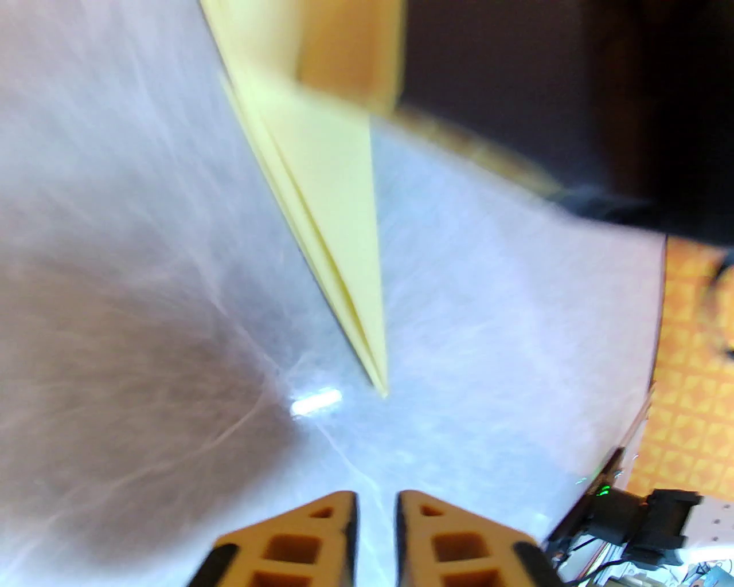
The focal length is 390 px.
[request] Where along the depth axis is point [655, 446], counting from the camera? Give it in mm.
[reply] 510
[request] Where along the depth axis is the paper plane at pixel [339, 229], counting from the camera? Give it in mm.
[reply] 102
[request] Where along the depth axis is point [420, 465], counting from the camera? Give it in mm.
[reply] 137
[request] Where along the depth axis is point [375, 382], counting from the camera? Give it in mm.
[reply] 117
[request] Where along the depth axis is point [106, 271], counting from the camera? Give it in mm.
[reply] 68
